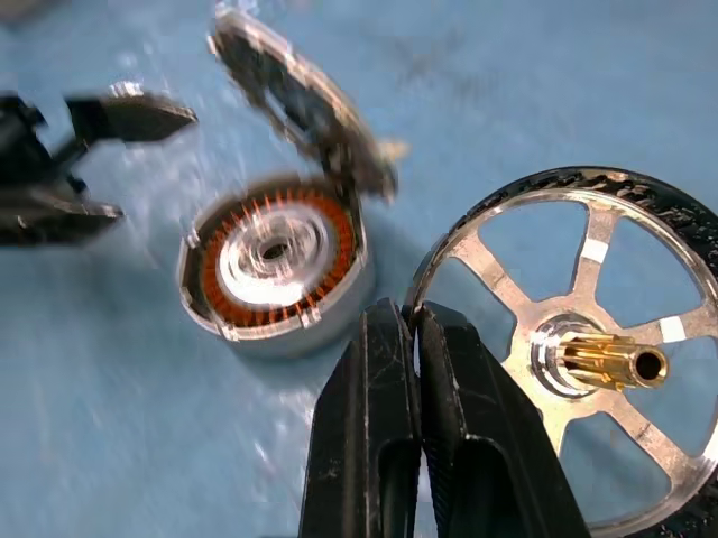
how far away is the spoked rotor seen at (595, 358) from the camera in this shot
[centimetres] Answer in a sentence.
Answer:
The distance between the camera and the spoked rotor seen at (595, 358) comes out to 9.5 cm.
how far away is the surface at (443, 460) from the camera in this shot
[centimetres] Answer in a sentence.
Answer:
The distance between the camera and the surface at (443, 460) comes out to 6.5 cm.
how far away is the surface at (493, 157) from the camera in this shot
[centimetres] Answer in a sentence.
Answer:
The distance between the camera and the surface at (493, 157) comes out to 24.6 cm.
